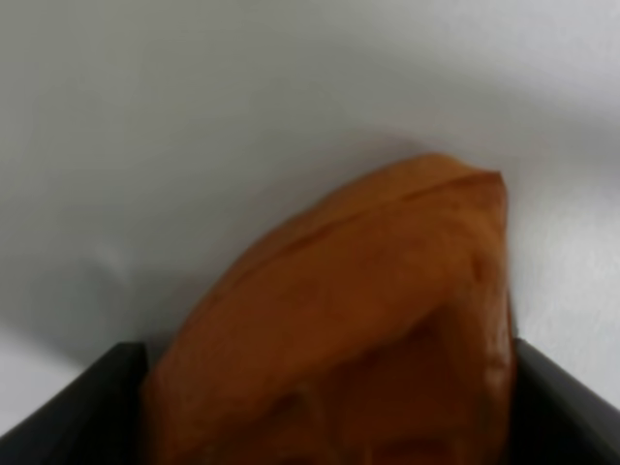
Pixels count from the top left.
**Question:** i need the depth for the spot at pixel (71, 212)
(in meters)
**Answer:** about 0.102 meters

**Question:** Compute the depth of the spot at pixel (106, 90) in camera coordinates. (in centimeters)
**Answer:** about 9.1 centimeters

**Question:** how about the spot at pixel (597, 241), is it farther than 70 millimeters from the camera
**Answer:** yes

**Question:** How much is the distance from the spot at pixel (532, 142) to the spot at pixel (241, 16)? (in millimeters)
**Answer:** about 49 millimeters

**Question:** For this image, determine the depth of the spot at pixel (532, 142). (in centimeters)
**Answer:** about 9.3 centimeters

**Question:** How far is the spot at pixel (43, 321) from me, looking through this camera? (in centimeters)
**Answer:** about 11.4 centimeters

